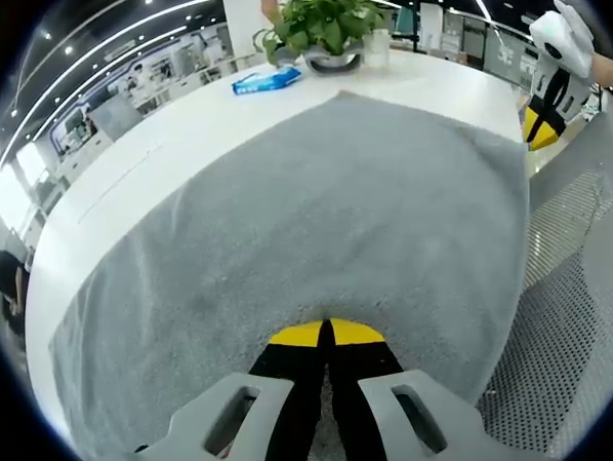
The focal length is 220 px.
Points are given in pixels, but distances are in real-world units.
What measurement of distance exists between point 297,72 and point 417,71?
17.11 inches

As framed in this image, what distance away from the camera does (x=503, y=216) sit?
0.464ft

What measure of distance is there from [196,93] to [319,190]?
866 mm

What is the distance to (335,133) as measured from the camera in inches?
10.01

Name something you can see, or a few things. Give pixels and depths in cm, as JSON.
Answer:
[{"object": "white table", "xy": [159, 123], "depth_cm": 50.9}, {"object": "grey terry towel", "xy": [323, 205], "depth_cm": 17.8}]

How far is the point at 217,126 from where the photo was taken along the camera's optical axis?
344 millimetres

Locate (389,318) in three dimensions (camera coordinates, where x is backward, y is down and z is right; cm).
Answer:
(-11.5, 5.3, 4.8)

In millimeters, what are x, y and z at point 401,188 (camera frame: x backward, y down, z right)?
(-179, -38, 84)

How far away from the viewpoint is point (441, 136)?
0.763ft

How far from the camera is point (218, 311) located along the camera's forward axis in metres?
0.133

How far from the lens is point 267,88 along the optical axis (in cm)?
45.3

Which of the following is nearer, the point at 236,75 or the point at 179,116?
the point at 179,116

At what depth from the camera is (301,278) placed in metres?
0.141

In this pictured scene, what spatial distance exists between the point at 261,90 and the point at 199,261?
1.588 feet

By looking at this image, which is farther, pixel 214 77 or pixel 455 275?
pixel 214 77

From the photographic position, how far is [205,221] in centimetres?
18.9

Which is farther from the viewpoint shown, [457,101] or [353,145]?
[457,101]

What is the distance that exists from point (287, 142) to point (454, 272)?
0.756 ft
